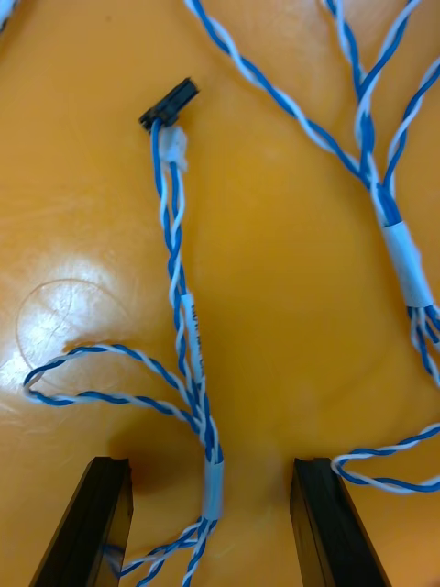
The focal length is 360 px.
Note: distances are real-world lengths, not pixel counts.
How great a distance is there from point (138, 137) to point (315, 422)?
82 millimetres

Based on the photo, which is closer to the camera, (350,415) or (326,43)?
(326,43)

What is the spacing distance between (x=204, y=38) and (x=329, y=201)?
0.041 metres

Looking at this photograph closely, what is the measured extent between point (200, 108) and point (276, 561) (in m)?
0.130

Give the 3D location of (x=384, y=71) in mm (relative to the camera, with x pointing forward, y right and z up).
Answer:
(70, 34, 44)

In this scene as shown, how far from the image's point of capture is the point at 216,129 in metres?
0.076

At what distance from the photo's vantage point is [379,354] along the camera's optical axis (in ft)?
0.291

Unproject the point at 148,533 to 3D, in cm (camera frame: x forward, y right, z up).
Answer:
(11.1, -2.0, -7.4)

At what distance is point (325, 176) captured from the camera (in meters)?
0.077

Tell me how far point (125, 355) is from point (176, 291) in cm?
2.4

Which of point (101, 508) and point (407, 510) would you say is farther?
point (407, 510)

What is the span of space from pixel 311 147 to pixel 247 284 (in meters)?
0.033

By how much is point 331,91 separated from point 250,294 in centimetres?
4.6

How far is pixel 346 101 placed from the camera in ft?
0.238

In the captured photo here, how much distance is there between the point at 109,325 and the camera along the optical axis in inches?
3.57

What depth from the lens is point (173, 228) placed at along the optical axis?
77mm

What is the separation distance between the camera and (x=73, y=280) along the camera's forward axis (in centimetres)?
8.8

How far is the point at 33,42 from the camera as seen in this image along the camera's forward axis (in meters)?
0.073

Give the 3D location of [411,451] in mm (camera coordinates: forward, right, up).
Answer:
(97, 54, -43)

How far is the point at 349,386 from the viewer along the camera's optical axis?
9.2 centimetres
